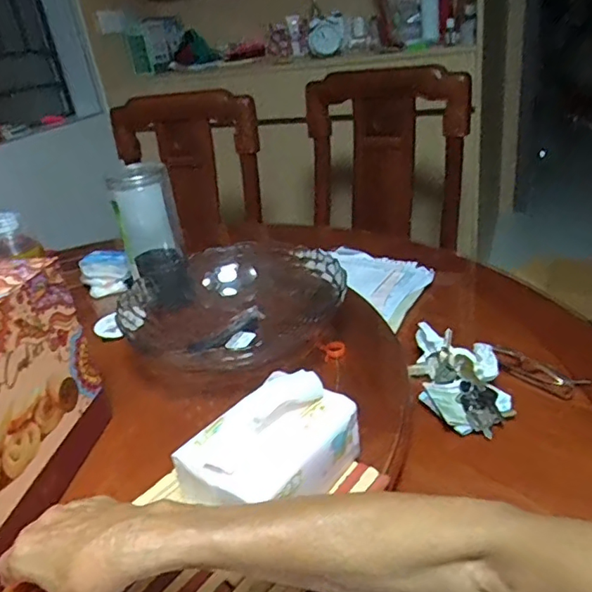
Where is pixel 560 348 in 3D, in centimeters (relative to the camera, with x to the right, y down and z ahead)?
(33.3, 6.6, 68.7)

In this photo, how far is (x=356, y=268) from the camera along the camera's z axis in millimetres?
928

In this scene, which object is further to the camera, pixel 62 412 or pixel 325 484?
pixel 62 412

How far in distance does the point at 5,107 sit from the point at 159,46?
783 millimetres

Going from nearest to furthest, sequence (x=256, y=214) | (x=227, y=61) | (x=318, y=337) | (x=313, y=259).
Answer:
(x=318, y=337), (x=313, y=259), (x=256, y=214), (x=227, y=61)

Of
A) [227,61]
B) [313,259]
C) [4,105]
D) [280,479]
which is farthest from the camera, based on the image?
[227,61]

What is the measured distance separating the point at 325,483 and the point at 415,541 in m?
0.14

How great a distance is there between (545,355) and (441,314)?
0.18m

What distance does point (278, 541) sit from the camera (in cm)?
31.6

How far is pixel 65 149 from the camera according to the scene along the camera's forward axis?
1.76m

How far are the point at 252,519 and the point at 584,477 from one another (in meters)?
0.34

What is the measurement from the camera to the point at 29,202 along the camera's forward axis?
1762mm

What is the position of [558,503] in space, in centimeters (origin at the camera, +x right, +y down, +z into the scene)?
(23.4, 18.5, 48.6)

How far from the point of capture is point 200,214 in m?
1.61

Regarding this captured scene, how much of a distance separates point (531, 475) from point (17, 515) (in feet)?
1.50

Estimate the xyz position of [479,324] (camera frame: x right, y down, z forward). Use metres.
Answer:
(0.264, 0.041, 0.779)

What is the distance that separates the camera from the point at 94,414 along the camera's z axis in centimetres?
56.0

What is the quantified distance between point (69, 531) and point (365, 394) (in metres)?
0.33

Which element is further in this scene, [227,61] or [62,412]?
[227,61]

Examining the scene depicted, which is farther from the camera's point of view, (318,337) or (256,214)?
(256,214)

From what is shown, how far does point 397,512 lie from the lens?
12.38 inches

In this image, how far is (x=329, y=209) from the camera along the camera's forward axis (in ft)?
5.50

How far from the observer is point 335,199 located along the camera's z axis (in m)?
1.65
